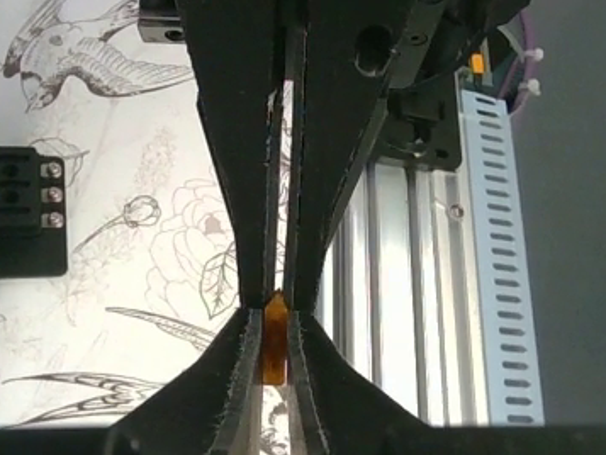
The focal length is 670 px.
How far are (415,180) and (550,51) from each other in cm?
18.9

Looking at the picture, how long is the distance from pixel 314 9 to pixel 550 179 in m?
0.41

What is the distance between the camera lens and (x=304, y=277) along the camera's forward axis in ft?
0.49

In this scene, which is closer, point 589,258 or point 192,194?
point 192,194

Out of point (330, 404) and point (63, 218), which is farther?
point (63, 218)

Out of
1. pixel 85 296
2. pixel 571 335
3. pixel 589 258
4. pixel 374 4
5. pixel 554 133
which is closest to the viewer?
pixel 374 4

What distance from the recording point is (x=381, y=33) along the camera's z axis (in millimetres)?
126

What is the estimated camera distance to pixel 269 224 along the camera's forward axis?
0.15 meters

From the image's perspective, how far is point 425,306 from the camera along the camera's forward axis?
42.0 centimetres

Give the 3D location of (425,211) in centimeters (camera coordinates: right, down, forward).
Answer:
(8.1, -1.1, 44.7)

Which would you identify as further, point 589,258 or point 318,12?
point 589,258

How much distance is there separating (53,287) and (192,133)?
12.9 centimetres

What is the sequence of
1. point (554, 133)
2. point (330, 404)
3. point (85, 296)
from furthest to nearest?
1. point (554, 133)
2. point (85, 296)
3. point (330, 404)

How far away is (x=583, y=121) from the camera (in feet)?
1.73

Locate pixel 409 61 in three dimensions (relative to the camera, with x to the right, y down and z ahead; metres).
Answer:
(0.028, -0.044, 0.180)

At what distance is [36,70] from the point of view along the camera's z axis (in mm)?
395

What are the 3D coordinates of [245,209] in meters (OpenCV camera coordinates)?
(-0.013, -0.004, 0.144)

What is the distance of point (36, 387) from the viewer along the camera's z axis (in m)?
0.33

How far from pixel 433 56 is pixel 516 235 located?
134mm

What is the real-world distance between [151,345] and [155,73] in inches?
6.85

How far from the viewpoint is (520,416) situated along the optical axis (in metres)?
0.41

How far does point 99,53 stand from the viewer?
41.4cm

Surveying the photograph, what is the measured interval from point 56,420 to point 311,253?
238 millimetres
